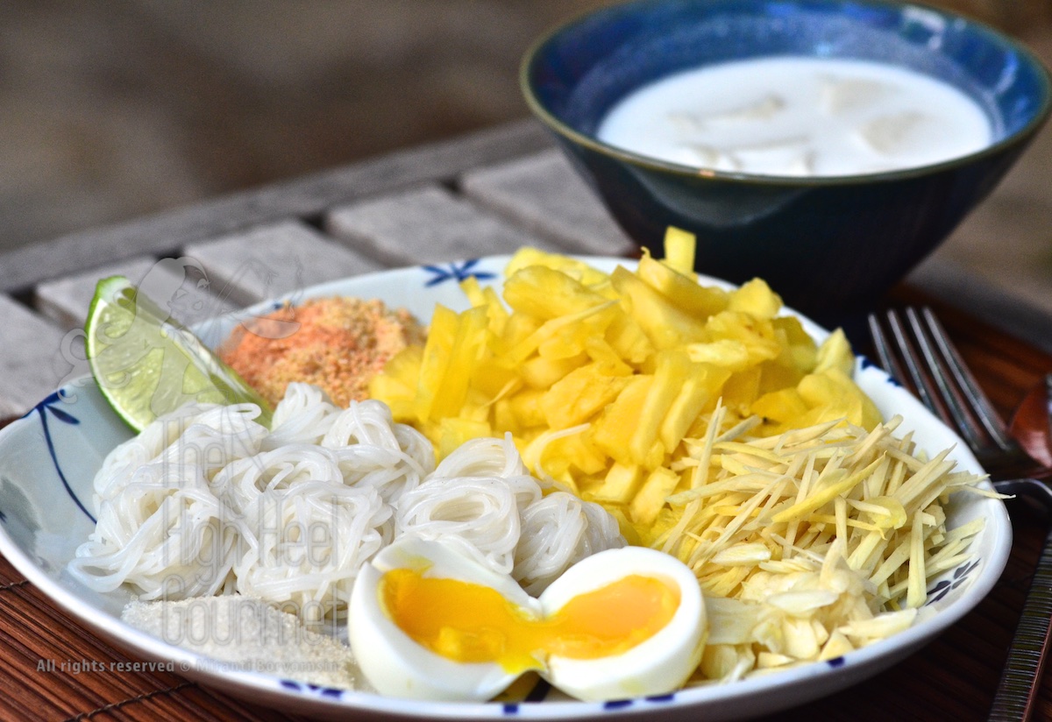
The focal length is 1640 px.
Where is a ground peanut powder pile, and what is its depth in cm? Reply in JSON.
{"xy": [320, 346], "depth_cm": 43.1}
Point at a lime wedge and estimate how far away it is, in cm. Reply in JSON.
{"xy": [153, 359], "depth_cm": 41.4}
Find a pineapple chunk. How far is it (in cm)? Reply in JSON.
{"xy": [657, 312], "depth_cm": 40.4}
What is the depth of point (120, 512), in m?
0.369
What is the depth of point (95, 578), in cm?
36.1
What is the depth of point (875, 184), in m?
0.436
